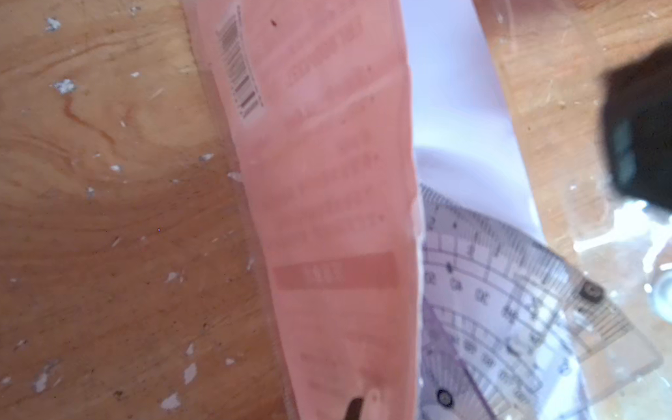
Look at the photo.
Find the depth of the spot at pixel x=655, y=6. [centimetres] around 16.6 cm
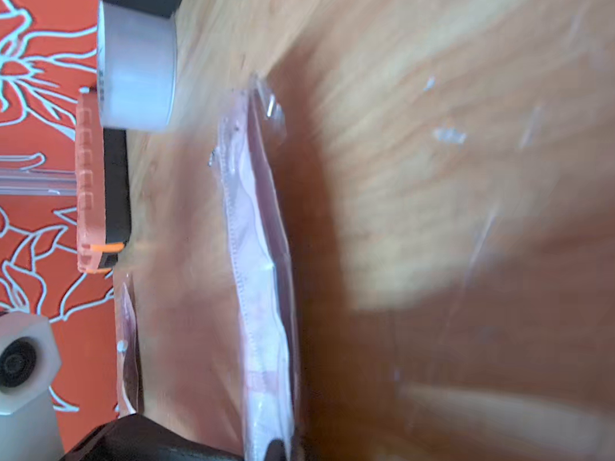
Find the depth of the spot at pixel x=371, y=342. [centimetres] around 10.3 cm
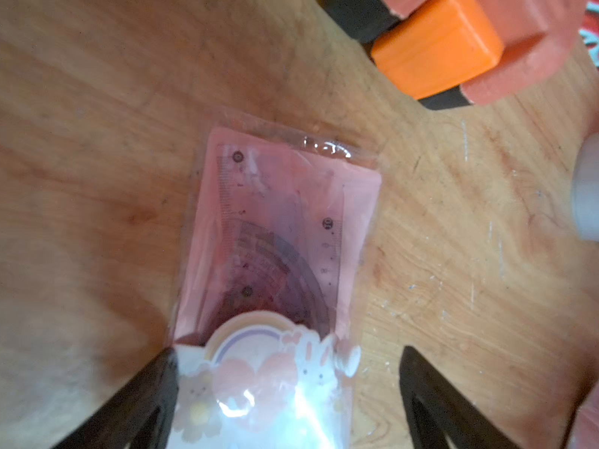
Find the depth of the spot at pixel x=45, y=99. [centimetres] around 7.2 cm
